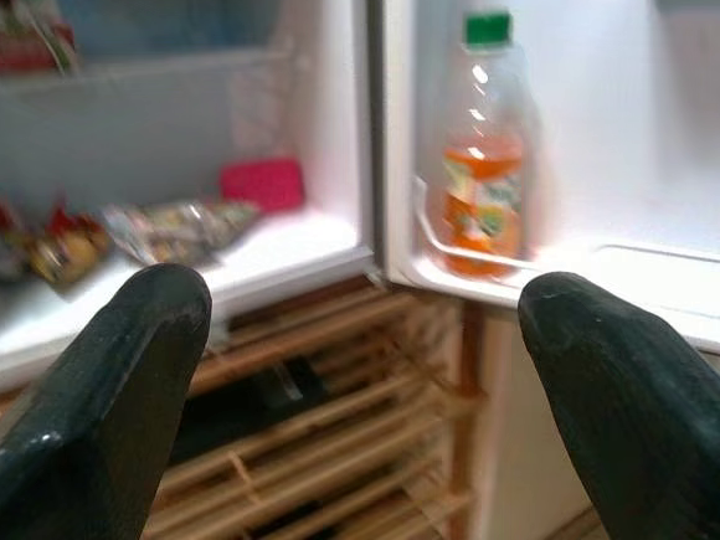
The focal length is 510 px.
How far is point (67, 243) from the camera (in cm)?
46.2
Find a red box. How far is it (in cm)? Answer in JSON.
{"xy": [263, 181], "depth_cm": 58.0}
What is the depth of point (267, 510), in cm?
51.6
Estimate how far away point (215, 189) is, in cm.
62.2
